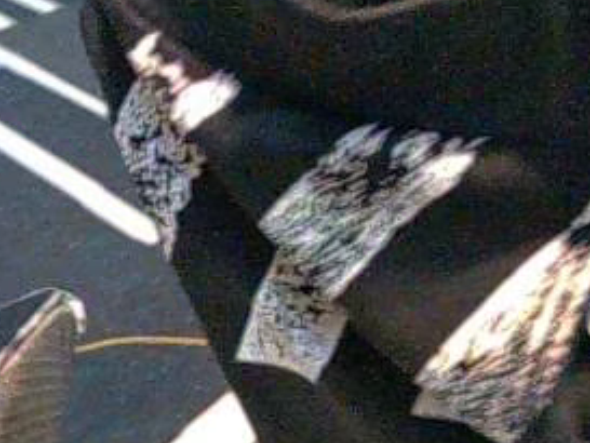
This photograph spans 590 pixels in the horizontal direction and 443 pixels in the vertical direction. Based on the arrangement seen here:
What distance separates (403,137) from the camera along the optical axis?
0.761 ft

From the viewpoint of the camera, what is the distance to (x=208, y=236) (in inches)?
11.30

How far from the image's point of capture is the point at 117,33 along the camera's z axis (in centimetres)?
28.1

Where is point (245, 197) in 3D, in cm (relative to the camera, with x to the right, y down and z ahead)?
(-1.5, -0.7, 26.1)

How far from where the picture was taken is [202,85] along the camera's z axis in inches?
10.40

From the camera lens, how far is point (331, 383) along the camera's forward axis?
28.7 cm

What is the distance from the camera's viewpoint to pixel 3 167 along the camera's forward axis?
1.46 meters

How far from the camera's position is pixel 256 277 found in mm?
284

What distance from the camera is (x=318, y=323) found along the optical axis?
280mm

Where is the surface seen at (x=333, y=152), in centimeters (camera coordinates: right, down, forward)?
(1.1, -1.9, 24.5)

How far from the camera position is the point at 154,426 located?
1.07 metres
